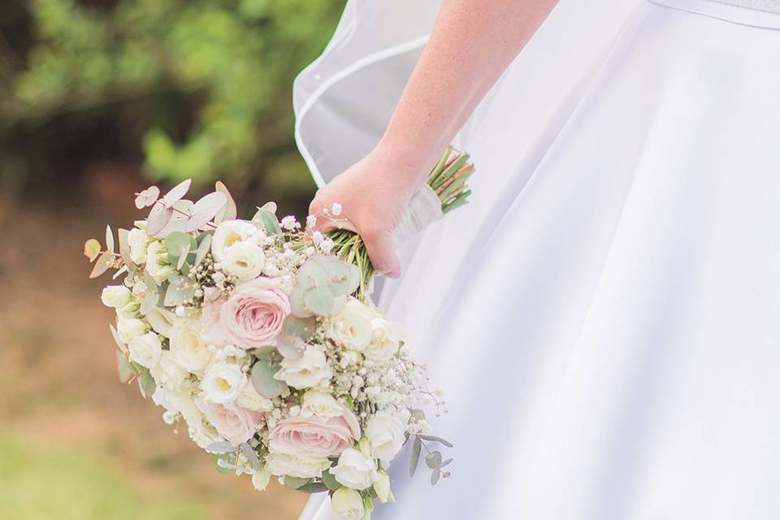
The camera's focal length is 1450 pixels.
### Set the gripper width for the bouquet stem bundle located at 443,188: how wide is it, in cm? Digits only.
3.8

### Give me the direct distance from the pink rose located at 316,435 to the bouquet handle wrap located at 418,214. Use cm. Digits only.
25.1

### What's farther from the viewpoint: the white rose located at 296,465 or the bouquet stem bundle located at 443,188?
bouquet stem bundle

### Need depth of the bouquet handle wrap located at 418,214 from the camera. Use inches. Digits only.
51.5

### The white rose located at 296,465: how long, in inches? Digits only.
2.1

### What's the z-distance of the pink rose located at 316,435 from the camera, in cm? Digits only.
115.6

